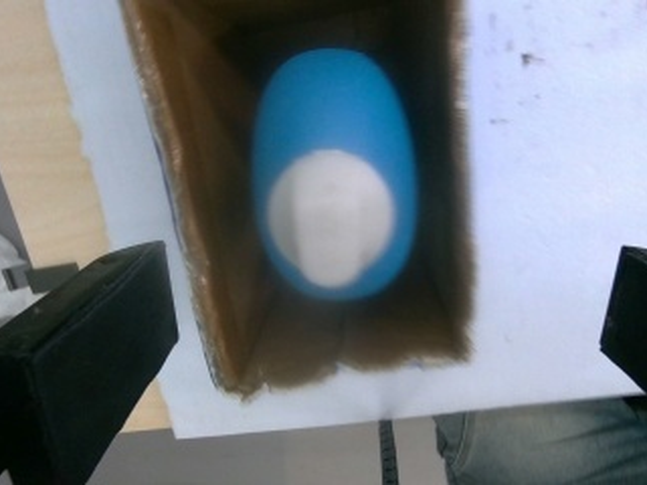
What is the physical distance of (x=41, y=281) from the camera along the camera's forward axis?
13.84 inches

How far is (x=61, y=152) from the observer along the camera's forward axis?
0.321 meters

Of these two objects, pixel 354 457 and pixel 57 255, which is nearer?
pixel 57 255

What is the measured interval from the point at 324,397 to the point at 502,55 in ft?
0.929

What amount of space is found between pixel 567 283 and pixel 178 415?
327mm

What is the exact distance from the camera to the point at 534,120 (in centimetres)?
28.5

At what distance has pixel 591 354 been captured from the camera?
1.068 feet

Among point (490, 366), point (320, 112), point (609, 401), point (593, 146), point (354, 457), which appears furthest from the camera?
point (354, 457)

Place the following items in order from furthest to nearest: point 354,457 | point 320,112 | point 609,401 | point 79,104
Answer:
point 354,457
point 609,401
point 79,104
point 320,112

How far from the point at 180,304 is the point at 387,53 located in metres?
0.234

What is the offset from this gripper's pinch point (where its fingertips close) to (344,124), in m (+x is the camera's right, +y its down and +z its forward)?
(-0.009, -0.043, 0.020)

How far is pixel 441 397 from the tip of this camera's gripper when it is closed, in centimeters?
27.2

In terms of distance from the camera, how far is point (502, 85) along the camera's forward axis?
0.282 metres

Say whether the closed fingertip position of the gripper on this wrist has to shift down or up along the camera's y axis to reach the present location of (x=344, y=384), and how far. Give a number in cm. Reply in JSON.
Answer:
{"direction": "down", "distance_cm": 10.7}

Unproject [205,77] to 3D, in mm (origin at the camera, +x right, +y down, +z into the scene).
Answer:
(-49, -68, 184)

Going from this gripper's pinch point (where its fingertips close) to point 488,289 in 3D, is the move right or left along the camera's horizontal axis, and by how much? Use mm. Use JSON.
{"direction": "right", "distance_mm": 107}

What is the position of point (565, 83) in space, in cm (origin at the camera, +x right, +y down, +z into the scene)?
(15.8, -10.4, 27.7)

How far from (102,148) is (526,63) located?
29.2 centimetres

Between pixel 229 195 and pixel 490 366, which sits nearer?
pixel 229 195

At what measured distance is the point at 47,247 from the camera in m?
0.344

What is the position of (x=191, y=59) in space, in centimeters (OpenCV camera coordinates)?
(-5.0, -7.0, 16.9)

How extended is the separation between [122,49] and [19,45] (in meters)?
0.074

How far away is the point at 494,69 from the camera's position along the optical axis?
11.00 inches

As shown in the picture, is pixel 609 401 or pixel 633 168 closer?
pixel 633 168

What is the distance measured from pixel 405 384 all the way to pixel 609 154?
22.4cm

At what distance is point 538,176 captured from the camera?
0.294 m

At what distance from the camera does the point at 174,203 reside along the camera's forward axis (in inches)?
5.89
